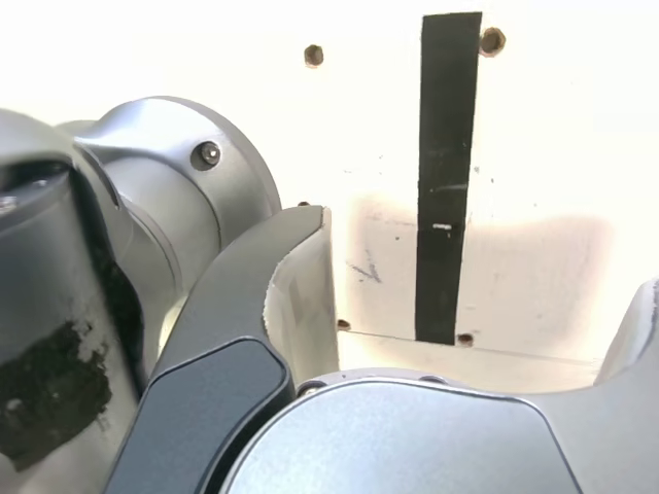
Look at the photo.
Which of pixel [530, 339] and pixel [400, 129] is the camera farther from?
Answer:
I'd go with pixel [530, 339].
How far is pixel [519, 343] from where the picture was taken? Report lengths in inches.
Answer:
Its depth is about 7.7 inches.
the depth at pixel [42, 283]? Report lengths in inches.
Answer:
Close to 3.9 inches.
What's the depth to pixel [396, 183]? Report lengths in inches.
Answer:
I'd estimate 6.7 inches.
